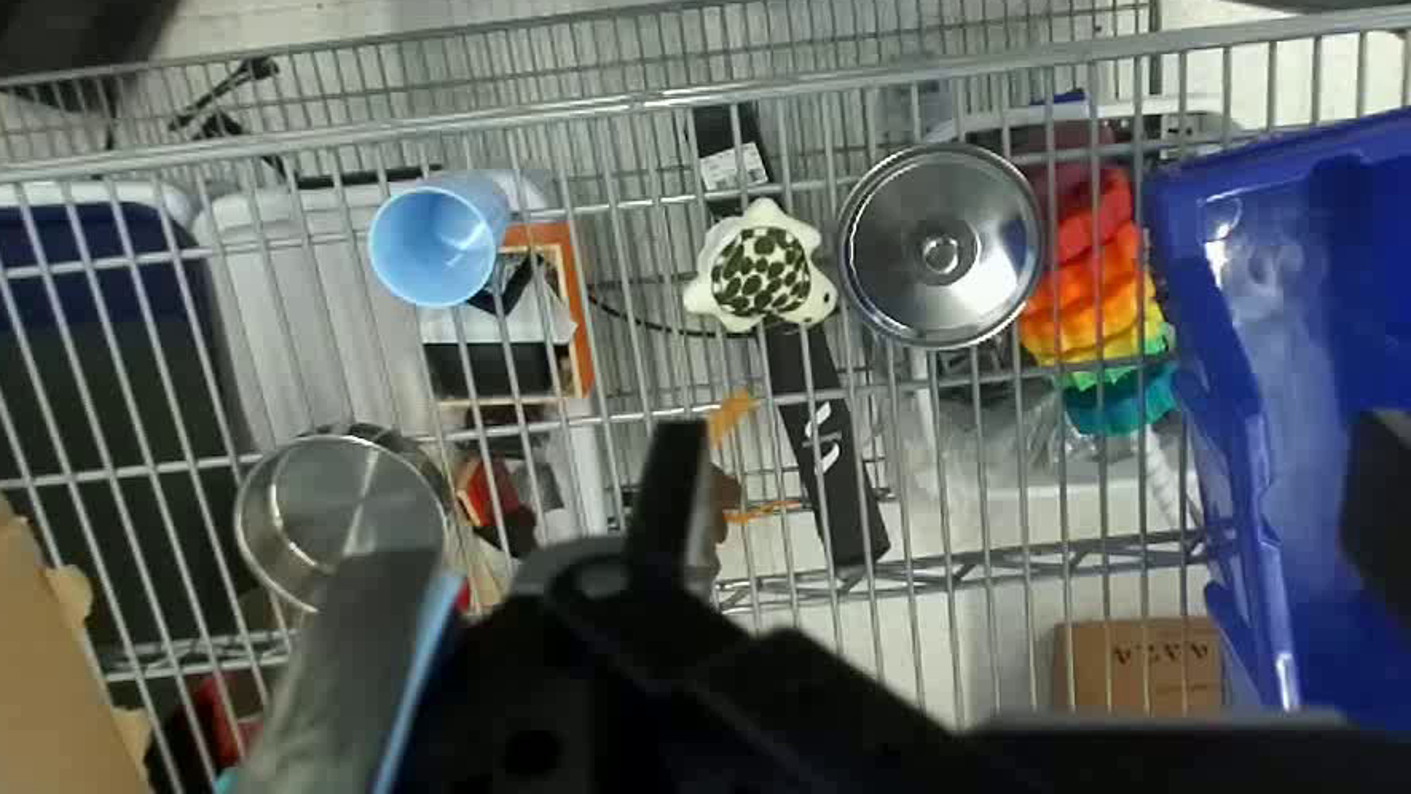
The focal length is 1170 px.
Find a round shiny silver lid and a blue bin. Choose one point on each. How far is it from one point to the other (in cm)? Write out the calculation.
Round shiny silver lid: at (941, 233), depth ≈ 53.0 cm
Blue bin: at (1367, 273), depth ≈ 53.9 cm
Offset in the image plane ≈ 19.8 cm
Depth offset = 53.9 - 53.0 = 0.9 cm
Straight-line distance = √(offset in the image plane² + depth offset²) = √(19.8² + 0.9²) = 19.8 cm
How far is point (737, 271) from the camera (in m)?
0.525
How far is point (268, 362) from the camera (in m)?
1.006
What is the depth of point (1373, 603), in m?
0.611
